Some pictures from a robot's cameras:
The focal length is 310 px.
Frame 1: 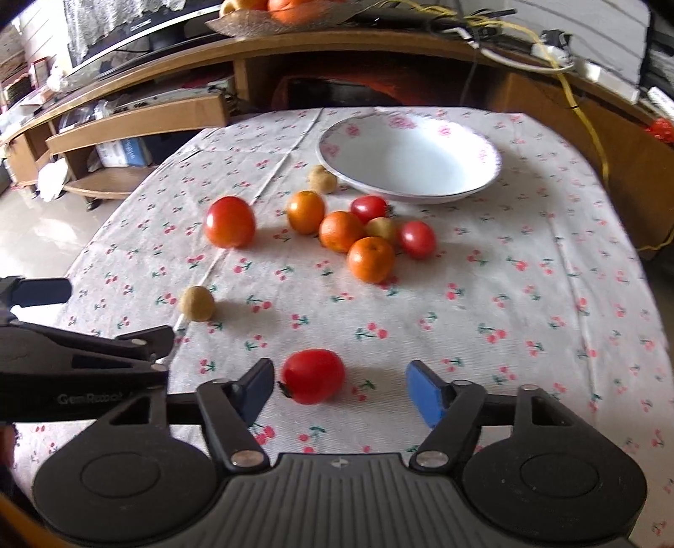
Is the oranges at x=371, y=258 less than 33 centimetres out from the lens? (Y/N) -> Y
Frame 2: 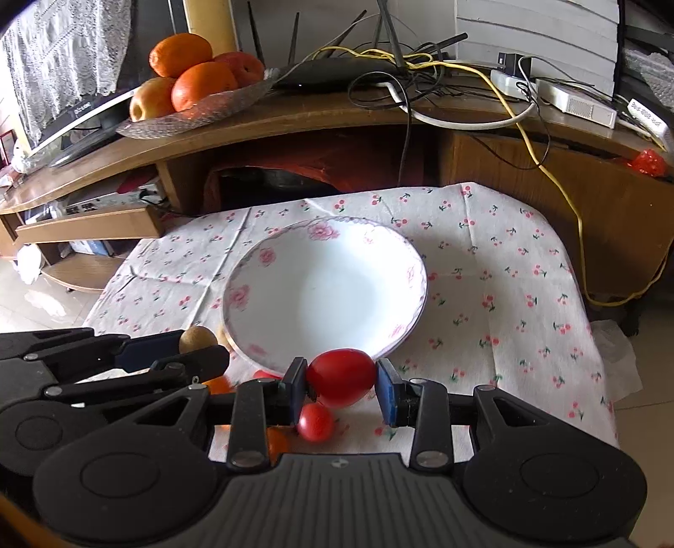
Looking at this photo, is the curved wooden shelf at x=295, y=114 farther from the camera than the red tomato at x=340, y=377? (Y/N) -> Y
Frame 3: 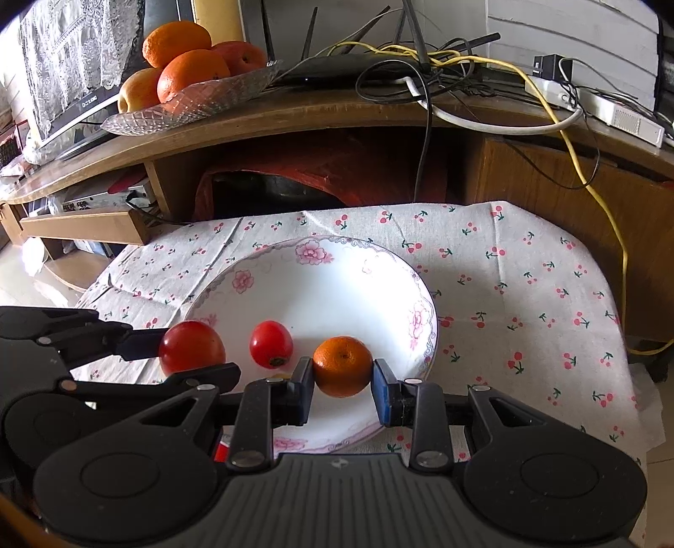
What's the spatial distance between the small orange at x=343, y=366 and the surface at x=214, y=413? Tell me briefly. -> Just about 6.8 centimetres.
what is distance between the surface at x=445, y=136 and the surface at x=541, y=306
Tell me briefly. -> That's roughly 33.4 centimetres.
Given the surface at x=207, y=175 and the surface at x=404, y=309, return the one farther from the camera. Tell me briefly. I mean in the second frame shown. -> The surface at x=207, y=175.
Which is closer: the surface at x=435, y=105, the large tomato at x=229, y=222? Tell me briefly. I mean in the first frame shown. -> Closer: the large tomato at x=229, y=222
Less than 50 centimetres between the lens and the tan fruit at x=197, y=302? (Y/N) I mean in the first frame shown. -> Y
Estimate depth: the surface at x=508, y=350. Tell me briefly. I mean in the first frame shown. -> 18.1 centimetres from the camera.
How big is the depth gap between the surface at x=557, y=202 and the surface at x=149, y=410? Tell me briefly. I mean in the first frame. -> Looks like 19.8 centimetres.
